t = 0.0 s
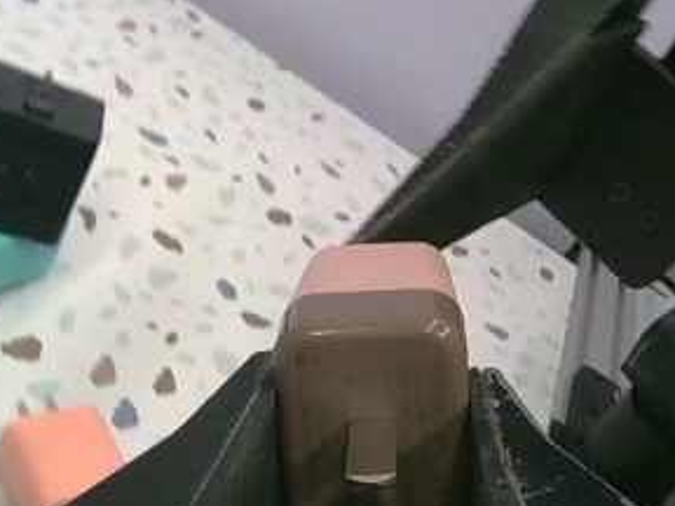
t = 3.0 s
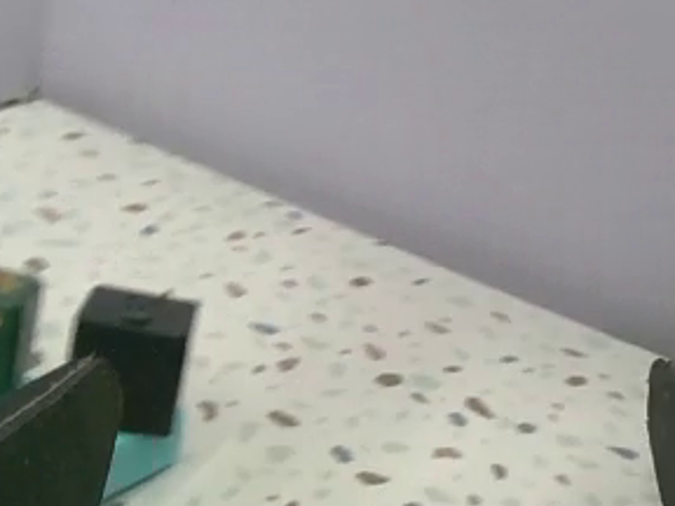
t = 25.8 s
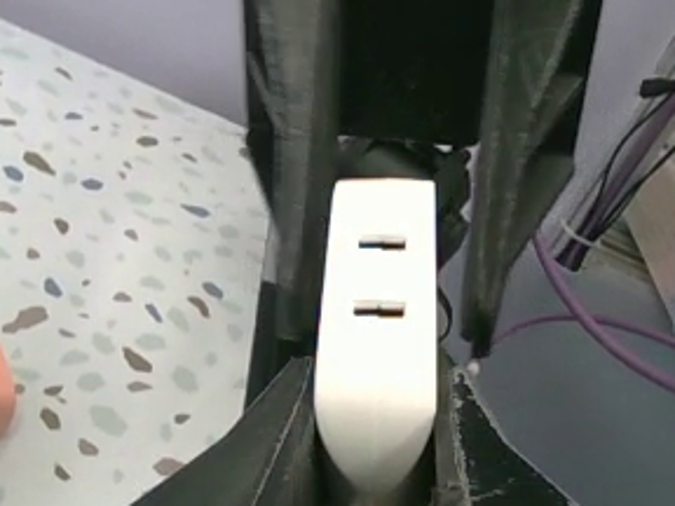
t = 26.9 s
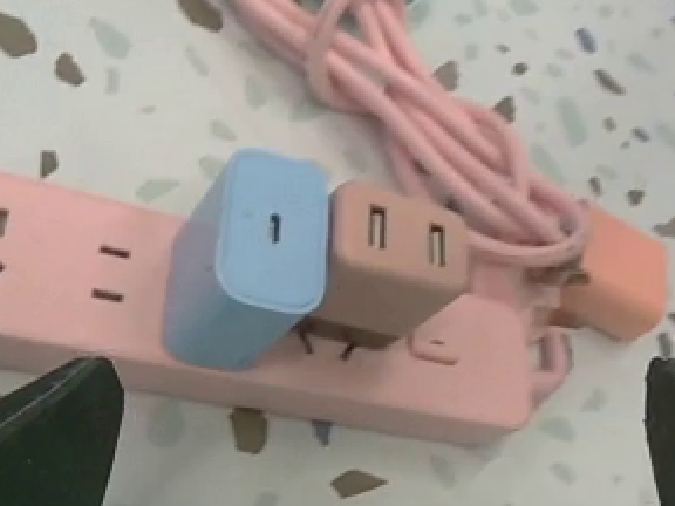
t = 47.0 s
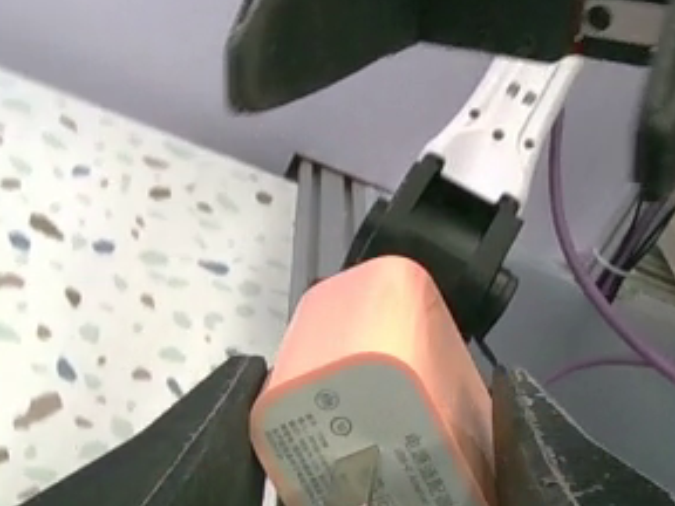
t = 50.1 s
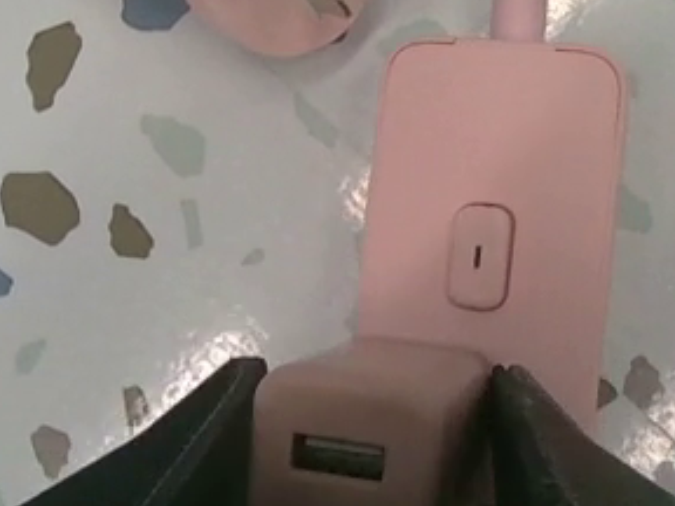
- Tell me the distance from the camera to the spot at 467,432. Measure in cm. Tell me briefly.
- Approximately 13.2 centimeters.
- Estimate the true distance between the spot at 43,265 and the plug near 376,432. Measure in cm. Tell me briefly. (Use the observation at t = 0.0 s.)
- ~37.6 centimeters
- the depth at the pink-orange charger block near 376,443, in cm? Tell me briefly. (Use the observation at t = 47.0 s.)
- 13.0 centimeters, roughly.
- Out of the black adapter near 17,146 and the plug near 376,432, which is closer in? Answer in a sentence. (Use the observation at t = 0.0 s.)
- The plug sits closer.
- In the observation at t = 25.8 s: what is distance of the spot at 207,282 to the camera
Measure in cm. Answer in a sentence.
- The depth is 59.7 centimeters.
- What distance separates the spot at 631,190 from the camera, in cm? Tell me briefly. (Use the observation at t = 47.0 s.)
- Roughly 80.8 centimeters from the viewpoint.
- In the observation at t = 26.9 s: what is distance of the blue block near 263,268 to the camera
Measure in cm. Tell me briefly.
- Close to 21.6 centimeters.
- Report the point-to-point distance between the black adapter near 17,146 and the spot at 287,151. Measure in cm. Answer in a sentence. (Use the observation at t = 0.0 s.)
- It comes to 30.0 centimeters.
